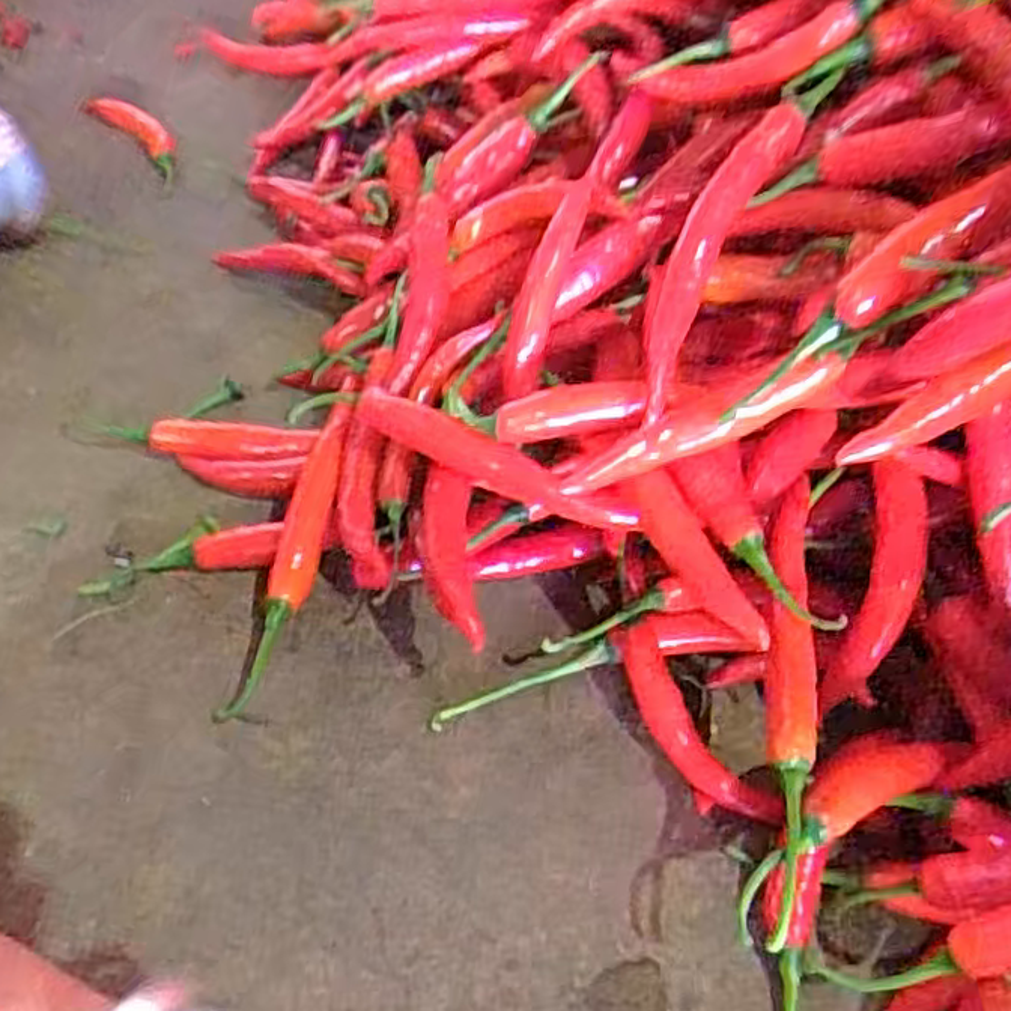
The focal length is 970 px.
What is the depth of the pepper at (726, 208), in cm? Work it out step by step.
Opposite edges: (824, 82), (646, 424)
True size: about 15.8 cm
Apparent size = sqrt((824 - 646)^2 + (424 - 82)^2) = 386 px
Depth = focal length * true size / apparent size = 970 * 15.8 / 386 = 39.7 cm
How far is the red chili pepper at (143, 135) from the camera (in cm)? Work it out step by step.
Opposite edges: (86, 101), (173, 174)
True size: about 8.4 cm
Apparent size = sqrt((173 - 86)^2 + (174 - 101)^2) = 114 px
Depth = focal length * true size / apparent size = 970 * 8.4 / 114 = 71.5 cm
